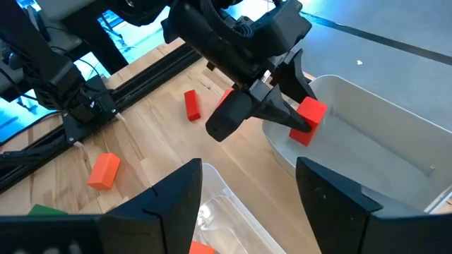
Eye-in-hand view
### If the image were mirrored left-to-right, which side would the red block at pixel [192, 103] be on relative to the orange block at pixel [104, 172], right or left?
left

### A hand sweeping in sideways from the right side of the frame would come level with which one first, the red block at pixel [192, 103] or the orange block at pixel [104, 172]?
the red block

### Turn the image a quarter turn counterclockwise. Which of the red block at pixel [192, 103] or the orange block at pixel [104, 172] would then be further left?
the red block

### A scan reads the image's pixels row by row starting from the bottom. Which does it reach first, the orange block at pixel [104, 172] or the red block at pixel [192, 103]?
the orange block

